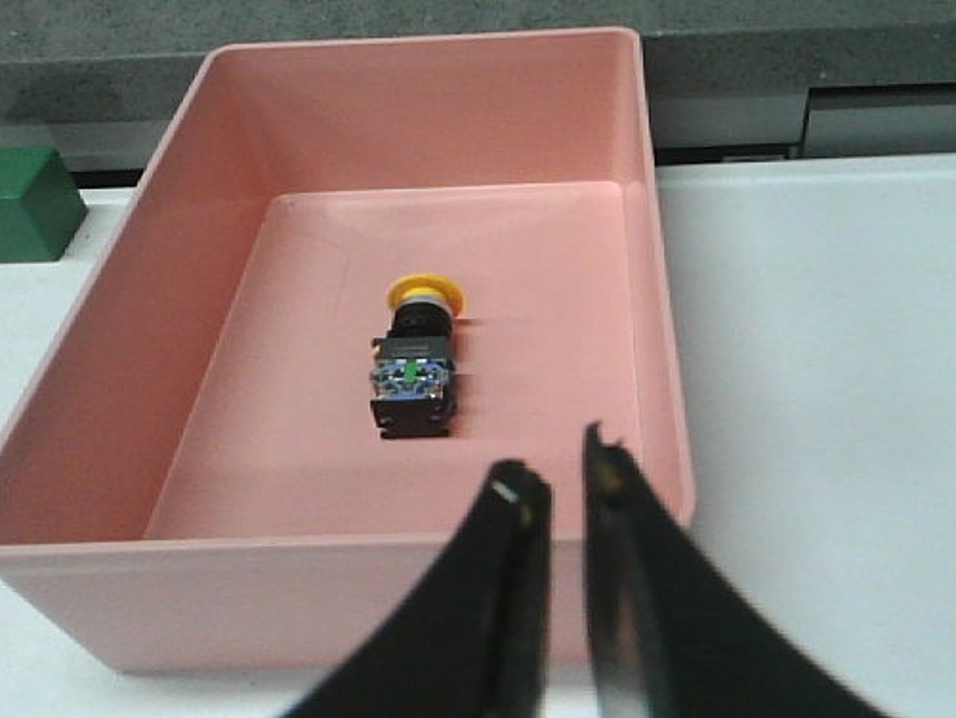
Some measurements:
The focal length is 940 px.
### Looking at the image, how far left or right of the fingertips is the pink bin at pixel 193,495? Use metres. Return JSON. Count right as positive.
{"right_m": -0.164}

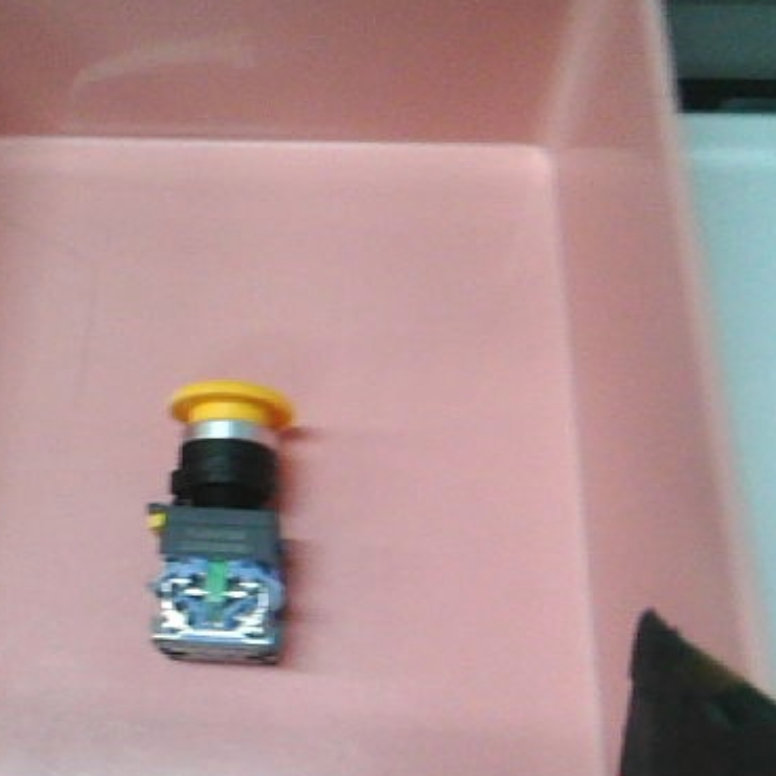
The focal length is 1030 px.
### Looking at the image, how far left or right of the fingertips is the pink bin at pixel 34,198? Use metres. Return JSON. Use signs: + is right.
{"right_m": -0.090}

